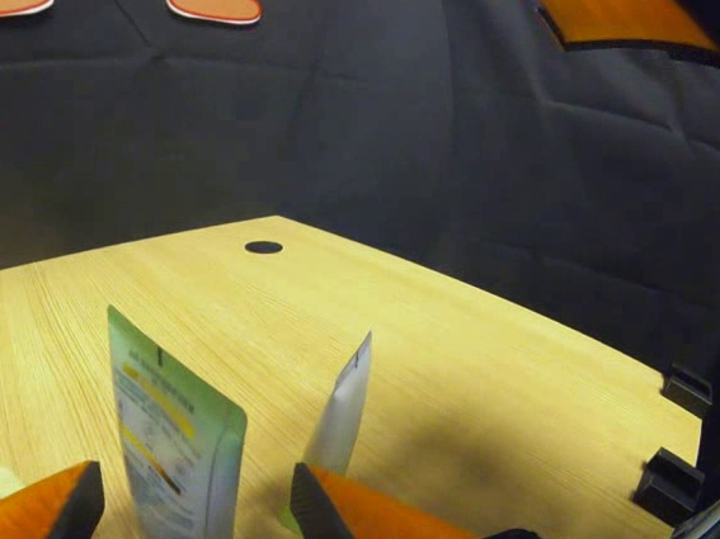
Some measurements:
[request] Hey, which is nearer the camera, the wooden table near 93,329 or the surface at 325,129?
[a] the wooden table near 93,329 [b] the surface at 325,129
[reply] [a] the wooden table near 93,329
